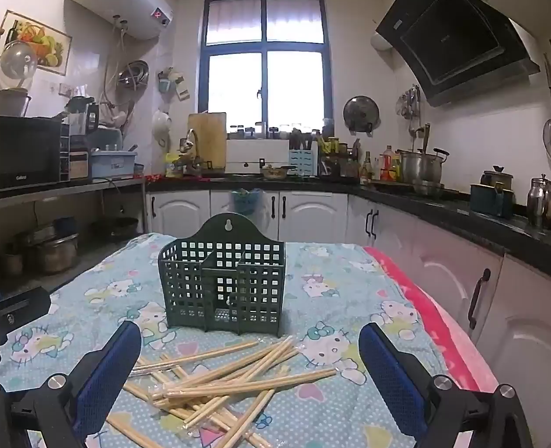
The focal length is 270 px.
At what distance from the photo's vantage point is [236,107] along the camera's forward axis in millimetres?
2115

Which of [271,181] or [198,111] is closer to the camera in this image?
[271,181]

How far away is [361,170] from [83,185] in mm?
1761

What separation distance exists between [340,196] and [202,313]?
131.2 centimetres

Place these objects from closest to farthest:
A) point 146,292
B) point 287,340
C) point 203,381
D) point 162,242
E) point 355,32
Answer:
point 203,381 → point 287,340 → point 146,292 → point 162,242 → point 355,32

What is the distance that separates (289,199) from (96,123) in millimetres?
1131

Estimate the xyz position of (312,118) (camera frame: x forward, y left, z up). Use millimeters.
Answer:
(2101, -314, 872)

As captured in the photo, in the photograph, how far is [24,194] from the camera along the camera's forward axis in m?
0.605

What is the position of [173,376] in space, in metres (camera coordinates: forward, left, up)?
(0.255, 0.115, -0.173)

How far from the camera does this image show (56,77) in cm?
96.3

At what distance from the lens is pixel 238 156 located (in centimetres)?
206.9

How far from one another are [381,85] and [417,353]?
2.204 m

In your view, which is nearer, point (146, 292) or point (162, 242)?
point (146, 292)

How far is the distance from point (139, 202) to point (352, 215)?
128.4 centimetres

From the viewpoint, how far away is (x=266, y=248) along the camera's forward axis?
0.410m

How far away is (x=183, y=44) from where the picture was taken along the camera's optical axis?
1891mm

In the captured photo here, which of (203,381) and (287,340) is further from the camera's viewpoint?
(287,340)

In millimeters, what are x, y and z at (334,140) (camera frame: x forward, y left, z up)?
(1942, -452, 636)

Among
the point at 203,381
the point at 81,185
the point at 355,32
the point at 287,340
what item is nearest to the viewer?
the point at 203,381

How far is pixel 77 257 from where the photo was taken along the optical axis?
3.333 feet

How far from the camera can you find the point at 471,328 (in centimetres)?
41.5

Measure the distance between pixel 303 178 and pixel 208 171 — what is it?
738mm

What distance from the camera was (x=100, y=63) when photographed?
4.301 feet
